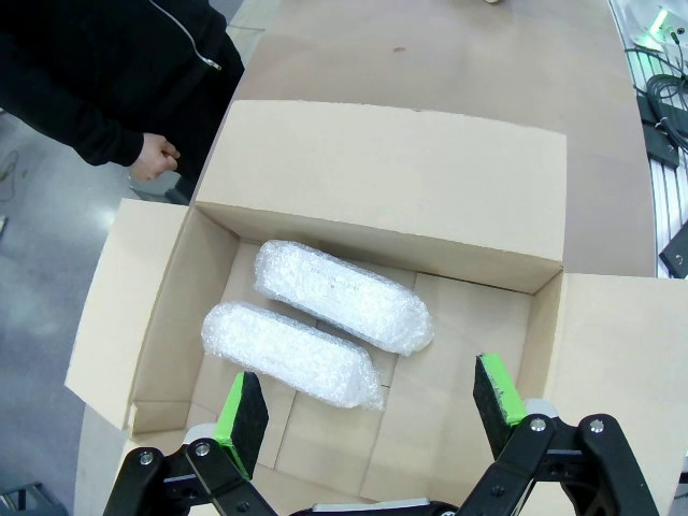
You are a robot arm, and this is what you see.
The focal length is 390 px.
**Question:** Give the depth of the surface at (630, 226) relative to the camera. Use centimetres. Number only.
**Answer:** 36.7

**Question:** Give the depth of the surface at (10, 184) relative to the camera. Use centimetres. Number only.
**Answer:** 214.2

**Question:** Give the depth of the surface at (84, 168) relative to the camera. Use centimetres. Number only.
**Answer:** 192.9

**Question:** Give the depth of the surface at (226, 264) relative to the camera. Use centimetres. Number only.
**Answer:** 44.2

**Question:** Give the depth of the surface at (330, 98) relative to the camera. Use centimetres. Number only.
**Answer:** 50.2

